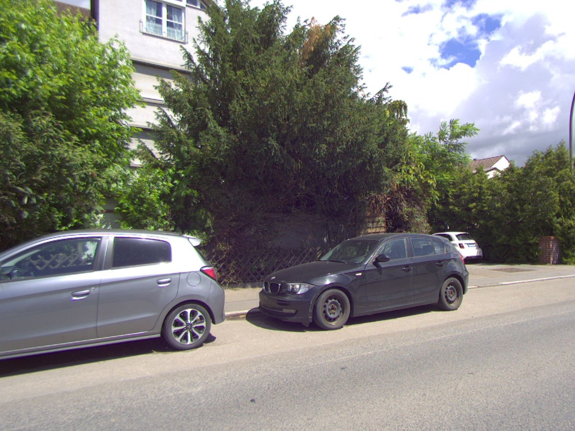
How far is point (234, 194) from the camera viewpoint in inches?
345

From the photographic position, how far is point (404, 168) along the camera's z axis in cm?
1149

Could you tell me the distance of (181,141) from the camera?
26.0 feet

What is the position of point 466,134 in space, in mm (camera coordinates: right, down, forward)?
(6832, -2994, 13590)

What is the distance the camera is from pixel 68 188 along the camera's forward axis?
24.8 ft

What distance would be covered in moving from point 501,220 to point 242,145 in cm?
1392

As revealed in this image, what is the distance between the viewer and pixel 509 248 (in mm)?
16459

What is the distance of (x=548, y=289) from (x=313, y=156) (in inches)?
255

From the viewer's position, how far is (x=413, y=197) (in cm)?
1146

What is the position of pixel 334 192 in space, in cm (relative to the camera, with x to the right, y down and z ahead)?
(125, -59, 957)

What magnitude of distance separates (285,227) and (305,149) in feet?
12.0

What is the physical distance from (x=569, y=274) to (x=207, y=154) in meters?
11.8

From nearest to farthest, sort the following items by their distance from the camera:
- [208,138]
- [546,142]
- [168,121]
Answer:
[208,138], [168,121], [546,142]

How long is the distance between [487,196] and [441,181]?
5.82 meters

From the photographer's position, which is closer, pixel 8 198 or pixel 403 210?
pixel 8 198

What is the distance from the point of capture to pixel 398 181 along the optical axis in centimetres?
1098

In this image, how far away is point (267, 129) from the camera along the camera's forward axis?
8.22 m

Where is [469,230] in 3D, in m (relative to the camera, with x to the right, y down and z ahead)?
(9.71, 0.74, 18.96)

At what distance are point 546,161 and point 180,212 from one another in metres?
16.7

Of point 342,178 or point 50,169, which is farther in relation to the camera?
point 342,178

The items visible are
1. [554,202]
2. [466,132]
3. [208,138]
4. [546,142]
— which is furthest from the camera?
[546,142]

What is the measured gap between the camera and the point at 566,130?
1573 cm

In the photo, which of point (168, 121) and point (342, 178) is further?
point (168, 121)
